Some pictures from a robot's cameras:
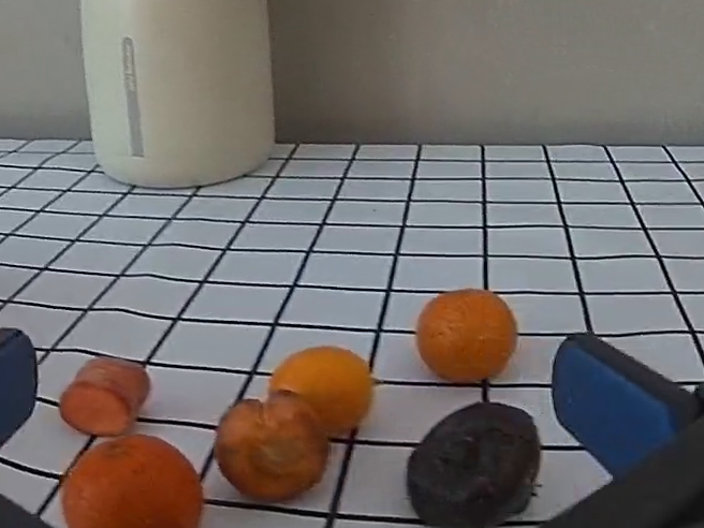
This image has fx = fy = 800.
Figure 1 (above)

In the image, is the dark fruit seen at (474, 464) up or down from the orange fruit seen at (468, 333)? down
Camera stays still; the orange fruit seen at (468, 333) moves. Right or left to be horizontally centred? left
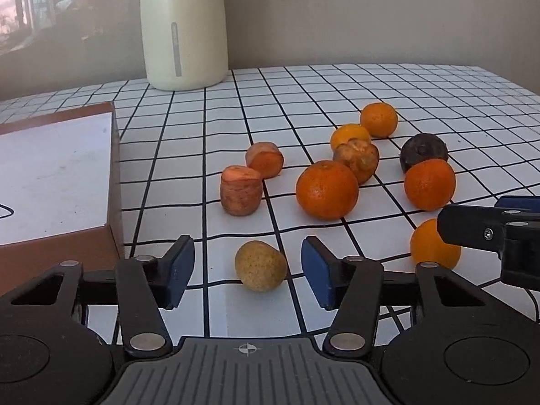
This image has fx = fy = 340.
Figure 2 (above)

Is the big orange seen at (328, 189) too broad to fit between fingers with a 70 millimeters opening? no
